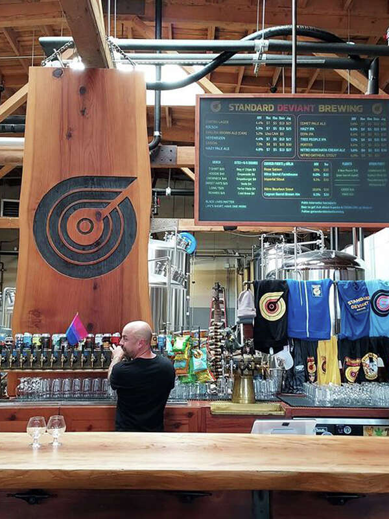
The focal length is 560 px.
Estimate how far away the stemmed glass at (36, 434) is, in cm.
215.4
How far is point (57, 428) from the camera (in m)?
2.172
